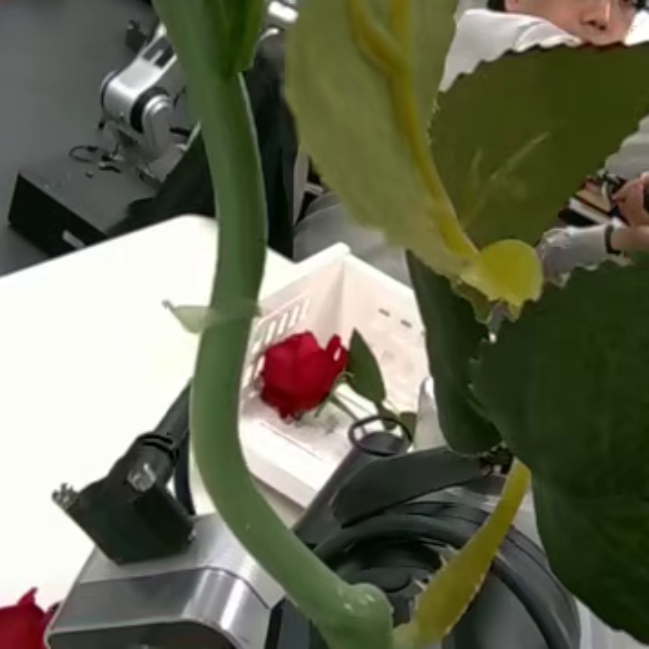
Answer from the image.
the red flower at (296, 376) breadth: 8.8 cm.
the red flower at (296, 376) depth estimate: 63.5 cm.
